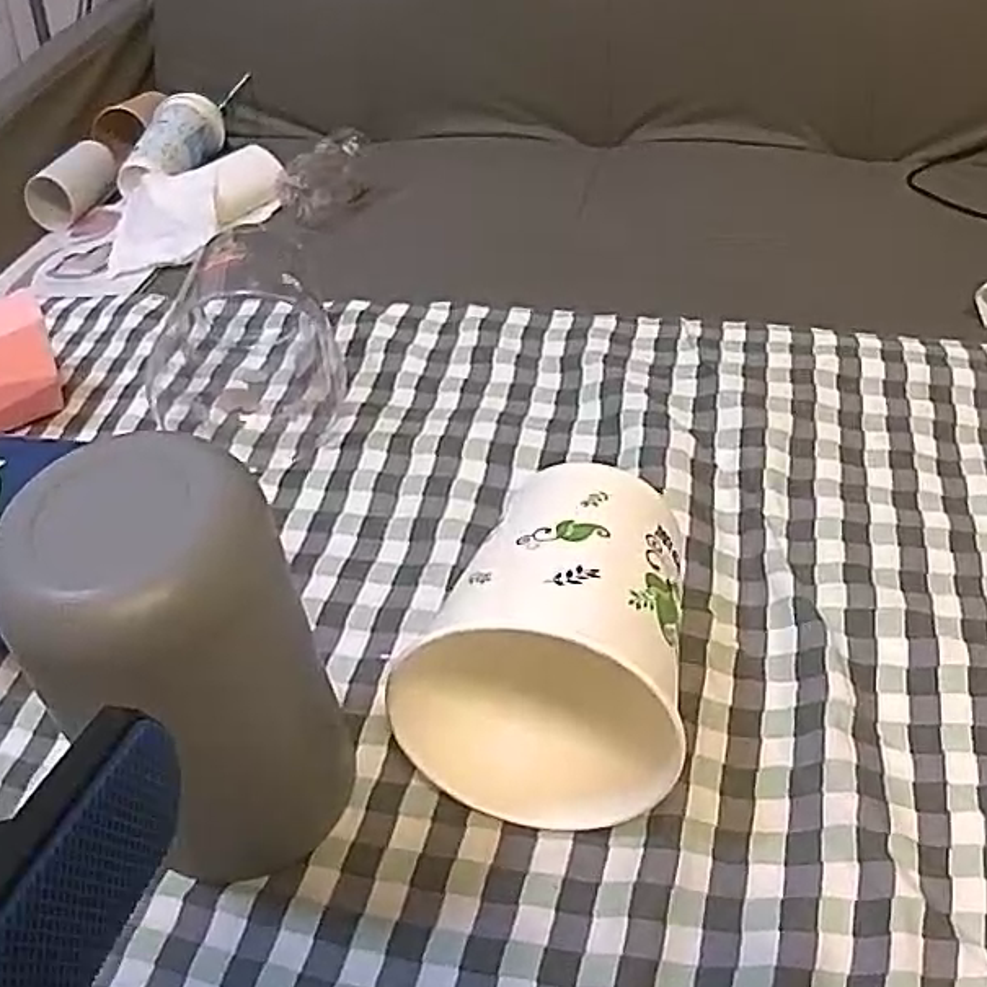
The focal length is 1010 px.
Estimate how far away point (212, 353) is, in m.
0.410
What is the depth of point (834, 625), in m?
0.299
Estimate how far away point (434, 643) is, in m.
0.222
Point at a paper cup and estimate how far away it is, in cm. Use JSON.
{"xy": [534, 700], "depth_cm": 25.8}
